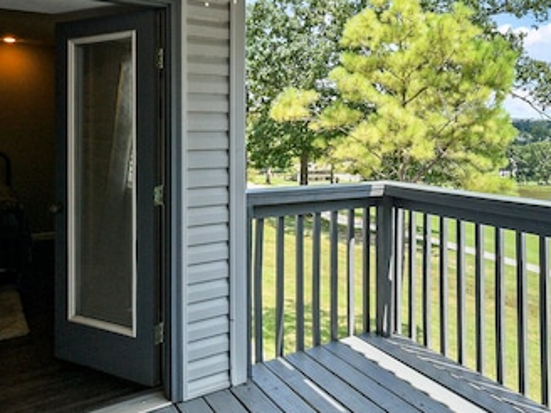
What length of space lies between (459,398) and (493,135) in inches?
256

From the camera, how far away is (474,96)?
26.7ft

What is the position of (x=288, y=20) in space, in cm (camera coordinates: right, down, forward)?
(31, -433, 1157)

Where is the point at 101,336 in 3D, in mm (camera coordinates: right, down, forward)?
(-993, 740, 3195)

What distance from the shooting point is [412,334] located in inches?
140

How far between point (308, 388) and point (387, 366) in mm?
533

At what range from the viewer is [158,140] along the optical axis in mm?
2809

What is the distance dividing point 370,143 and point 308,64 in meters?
3.67

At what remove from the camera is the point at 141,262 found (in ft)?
9.70

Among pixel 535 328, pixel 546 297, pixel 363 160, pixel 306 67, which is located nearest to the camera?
pixel 546 297

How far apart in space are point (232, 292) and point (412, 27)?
22.3ft

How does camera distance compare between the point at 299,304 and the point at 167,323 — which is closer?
the point at 167,323

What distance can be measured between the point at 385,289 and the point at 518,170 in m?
6.53

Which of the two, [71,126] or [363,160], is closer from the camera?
[71,126]

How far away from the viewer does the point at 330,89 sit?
36.4 feet

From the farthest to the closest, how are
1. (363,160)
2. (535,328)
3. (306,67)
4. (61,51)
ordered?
(306,67) > (363,160) > (535,328) > (61,51)

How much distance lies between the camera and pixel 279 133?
34.9 ft

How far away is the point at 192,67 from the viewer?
2711mm

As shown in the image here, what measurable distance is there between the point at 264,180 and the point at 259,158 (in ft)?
2.66

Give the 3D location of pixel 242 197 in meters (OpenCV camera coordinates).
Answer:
(-0.17, -0.06, 2.94)

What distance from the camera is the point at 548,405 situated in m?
2.63

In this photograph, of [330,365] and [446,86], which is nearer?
[330,365]

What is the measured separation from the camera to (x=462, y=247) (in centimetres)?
306
